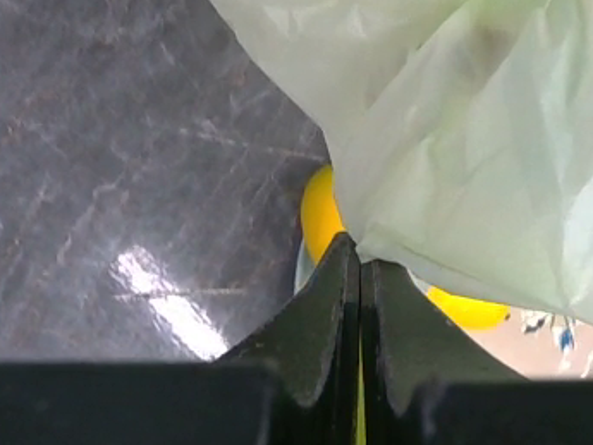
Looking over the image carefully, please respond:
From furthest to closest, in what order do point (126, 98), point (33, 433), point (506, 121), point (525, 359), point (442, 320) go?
point (525, 359) > point (126, 98) > point (506, 121) > point (442, 320) > point (33, 433)

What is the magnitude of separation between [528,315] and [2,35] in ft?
1.039

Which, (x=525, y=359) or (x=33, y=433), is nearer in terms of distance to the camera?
(x=33, y=433)

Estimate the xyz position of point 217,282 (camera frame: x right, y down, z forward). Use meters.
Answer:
(-0.041, 0.031, 0.367)

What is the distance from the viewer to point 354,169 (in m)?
0.137

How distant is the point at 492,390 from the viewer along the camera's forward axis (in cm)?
3.3

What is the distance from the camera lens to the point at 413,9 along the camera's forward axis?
13.5 centimetres

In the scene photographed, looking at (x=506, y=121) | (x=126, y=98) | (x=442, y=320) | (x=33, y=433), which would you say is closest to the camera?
(x=33, y=433)

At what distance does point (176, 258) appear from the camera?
0.363m

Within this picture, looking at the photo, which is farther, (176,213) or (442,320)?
(176,213)

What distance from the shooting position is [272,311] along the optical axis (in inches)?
14.70

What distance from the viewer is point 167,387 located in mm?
35

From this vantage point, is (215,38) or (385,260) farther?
(215,38)

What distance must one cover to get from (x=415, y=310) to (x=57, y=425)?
2.84 inches

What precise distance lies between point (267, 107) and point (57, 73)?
105 mm

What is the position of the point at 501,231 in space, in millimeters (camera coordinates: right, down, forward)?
(36, 2, 115)

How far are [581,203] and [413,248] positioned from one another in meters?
0.030

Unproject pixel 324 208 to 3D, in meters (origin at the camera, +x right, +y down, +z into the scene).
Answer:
(0.013, -0.007, 0.321)

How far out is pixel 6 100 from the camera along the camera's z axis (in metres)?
0.340

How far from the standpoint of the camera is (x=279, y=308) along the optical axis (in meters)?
0.374

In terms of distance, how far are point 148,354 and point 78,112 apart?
130mm

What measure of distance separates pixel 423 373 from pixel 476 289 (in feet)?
0.140

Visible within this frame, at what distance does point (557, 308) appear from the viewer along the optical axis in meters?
0.112
